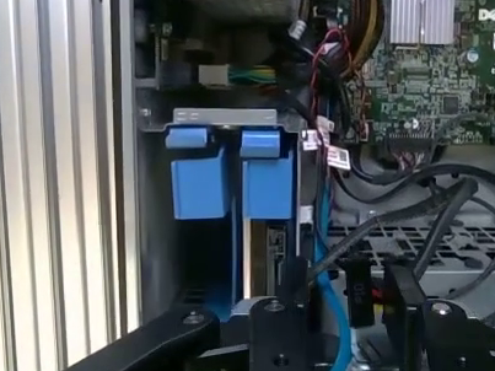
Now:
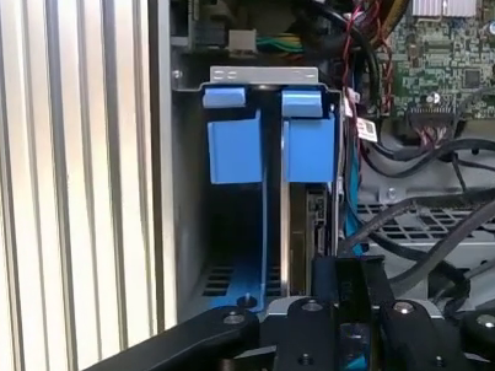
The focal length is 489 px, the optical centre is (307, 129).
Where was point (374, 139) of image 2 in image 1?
[347, 166]
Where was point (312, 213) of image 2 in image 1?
[272, 247]
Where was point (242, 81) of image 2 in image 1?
[204, 122]
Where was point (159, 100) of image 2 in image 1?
[122, 139]
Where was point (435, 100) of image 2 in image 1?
[413, 125]
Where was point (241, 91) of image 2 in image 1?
[203, 132]
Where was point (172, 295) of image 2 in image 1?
[136, 325]
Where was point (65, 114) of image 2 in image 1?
[55, 137]
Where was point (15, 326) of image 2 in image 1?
[6, 339]
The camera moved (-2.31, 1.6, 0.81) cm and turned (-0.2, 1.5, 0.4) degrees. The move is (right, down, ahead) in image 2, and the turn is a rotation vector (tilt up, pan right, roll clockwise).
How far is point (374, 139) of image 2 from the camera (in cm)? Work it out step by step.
Same point in image 1: (347, 166)
Lens distortion: small
Corrected for the turn = (347, 166) rotated by (0.2, -1.5, -0.4) degrees = (334, 164)
Shift in x = 334 - 374 = -40 px
Pixels from centre = 334 - 307 = 27 px
Depth = (focal length * move right - pixels from centre * move ahead) / shift = (489 * (-2.31) - 27 * 0.81) / (-40) = (-1129.59 - 21.87) / (-40) = -1151.46 / (-40) = 28.8 cm
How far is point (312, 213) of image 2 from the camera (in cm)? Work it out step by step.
Same point in image 1: (272, 247)
Lens distortion: small
Corrected for the turn = (272, 247) rotated by (0.2, -1.5, -0.4) degrees = (260, 246)
Shift in x = 260 - 312 = -52 px
Pixels from centre = 260 - 307 = -47 px
Depth = (focal length * move right - pixels from centre * move ahead) / shift = (489 * (-2.31) - (-47) * 0.81) / (-52) = (-1129.59 - (-38.07)) / (-52) = -1091.52 / (-52) = 21.0 cm
